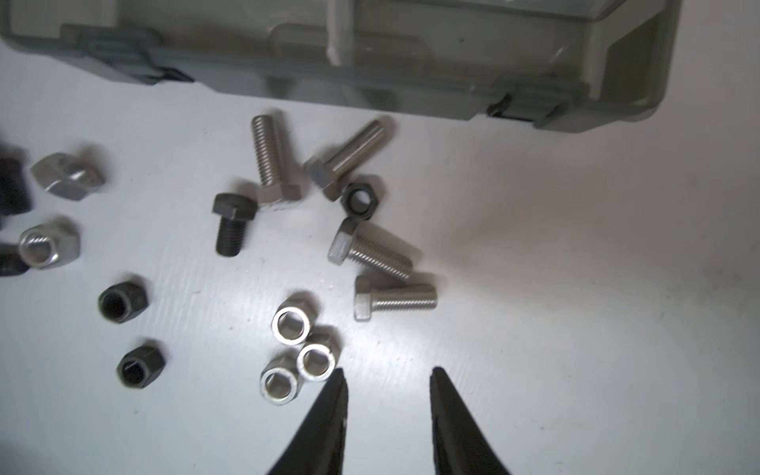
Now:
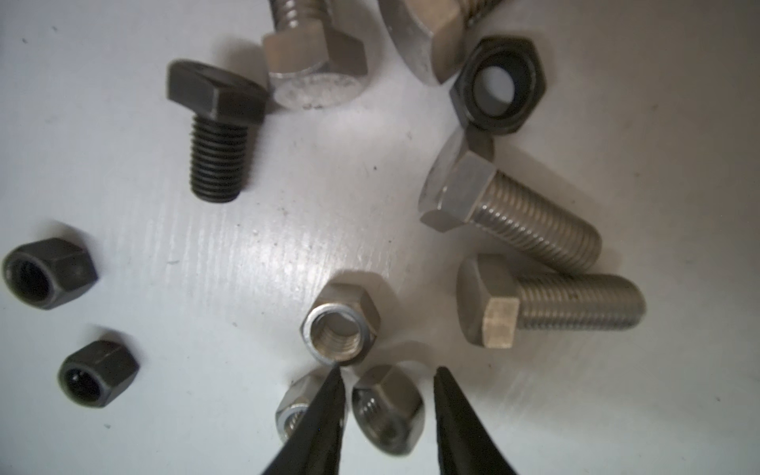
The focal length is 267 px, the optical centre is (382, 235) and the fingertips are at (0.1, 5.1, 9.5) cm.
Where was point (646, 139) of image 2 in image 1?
[433, 218]
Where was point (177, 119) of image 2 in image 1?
[210, 219]
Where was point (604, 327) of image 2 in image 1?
[418, 308]
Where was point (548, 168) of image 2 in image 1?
[392, 233]
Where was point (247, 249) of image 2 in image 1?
[242, 282]
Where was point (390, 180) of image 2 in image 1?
[318, 242]
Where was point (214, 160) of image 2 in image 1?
[229, 236]
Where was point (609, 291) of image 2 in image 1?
[420, 290]
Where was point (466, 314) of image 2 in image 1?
[352, 306]
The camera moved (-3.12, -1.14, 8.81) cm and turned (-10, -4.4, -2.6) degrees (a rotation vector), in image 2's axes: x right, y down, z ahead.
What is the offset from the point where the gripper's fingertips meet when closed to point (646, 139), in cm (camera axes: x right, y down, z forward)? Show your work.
Match in image 1: (433, 218)
Lens distortion: small
With the camera's turn undone = (433, 218) rotated by (10, 4.4, 2.6) degrees = (458, 172)
Disparity in x = 458 - 646 = -188 px
Pixels from centre = 458 - 382 = 76 px
Depth = (focal length · move right - pixels from centre · move ahead) / disparity = (267 · (-3.12) - 76 · 8.81) / (-188) = (-833.04 - 669.56) / (-188) = -1502.6 / (-188) = 8.0 cm
Right of the camera ≈ 7.9 cm
Down from the camera ≈ -2.7 cm
From the fingertips = (right, down, depth) - fingertips = (7.9, -2.7, 8.0) - (0.1, 5.1, 9.5) = (7.8, -7.8, -1.5) cm
Between the fingers? no
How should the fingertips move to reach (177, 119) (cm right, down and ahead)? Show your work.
Match in image 1: (210, 219)
Lens distortion: small
With the camera's turn undone = (210, 219) rotated by (10, 4.4, 2.6) degrees = (235, 166)
Disparity in x = 235 - 177 = 58 px
Pixels from centre = 235 - 382 = -147 px
Depth = (focal length · move right - pixels from centre · move ahead) / disparity = (267 · (-3.12) - (-147) · 8.81) / 58 = (-833.04 - (-1295.07)) / 58 = 462.03 / 58 = 8.0 cm
Right of the camera ≈ -6.3 cm
Down from the camera ≈ -3.3 cm
From the fingertips = (right, down, depth) - fingertips = (-6.3, -3.3, 8.0) - (0.1, 5.1, 9.5) = (-6.4, -8.4, -1.5) cm
Between the fingers? no
